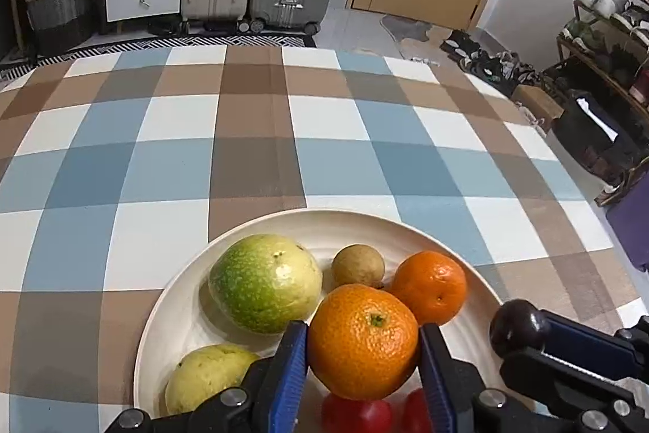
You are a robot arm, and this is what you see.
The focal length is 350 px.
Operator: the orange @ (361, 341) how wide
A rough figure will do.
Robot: Something like 0.04 m.
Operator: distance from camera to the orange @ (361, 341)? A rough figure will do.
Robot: 0.11 m from the camera.
